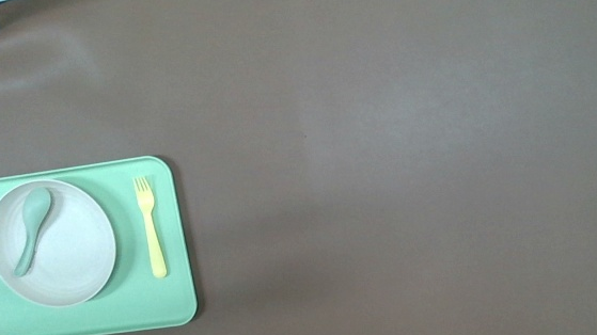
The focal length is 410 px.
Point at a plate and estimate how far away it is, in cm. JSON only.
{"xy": [66, 249], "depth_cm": 63.7}
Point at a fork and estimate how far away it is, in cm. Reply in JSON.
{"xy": [151, 238], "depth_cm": 63.2}
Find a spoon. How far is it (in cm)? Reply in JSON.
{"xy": [32, 227], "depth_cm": 61.6}
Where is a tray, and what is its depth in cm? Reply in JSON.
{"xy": [178, 275], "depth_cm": 64.1}
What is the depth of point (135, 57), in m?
0.599
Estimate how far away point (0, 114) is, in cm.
61.8
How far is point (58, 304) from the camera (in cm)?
63.6
